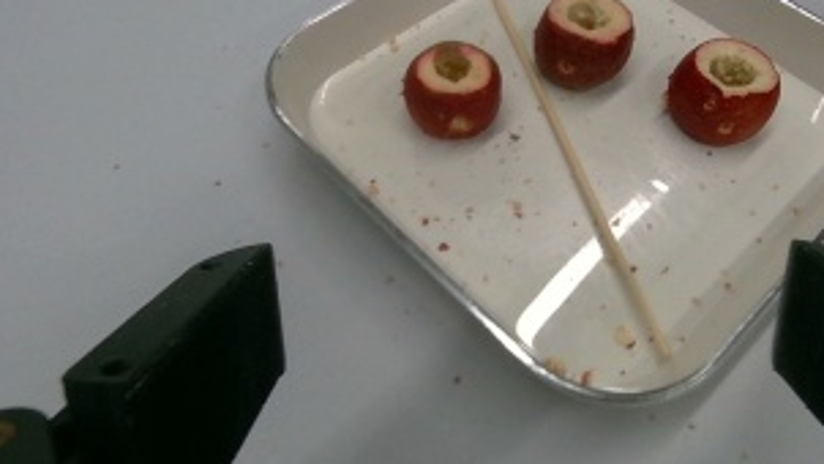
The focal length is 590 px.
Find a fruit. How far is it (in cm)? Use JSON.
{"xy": [585, 31], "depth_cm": 17.6}
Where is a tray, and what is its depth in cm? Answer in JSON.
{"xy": [476, 203], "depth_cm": 16.9}
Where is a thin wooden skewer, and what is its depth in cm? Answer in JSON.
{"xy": [609, 241], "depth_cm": 16.3}
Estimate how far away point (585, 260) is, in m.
0.160
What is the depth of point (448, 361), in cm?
14.9
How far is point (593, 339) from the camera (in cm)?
14.9
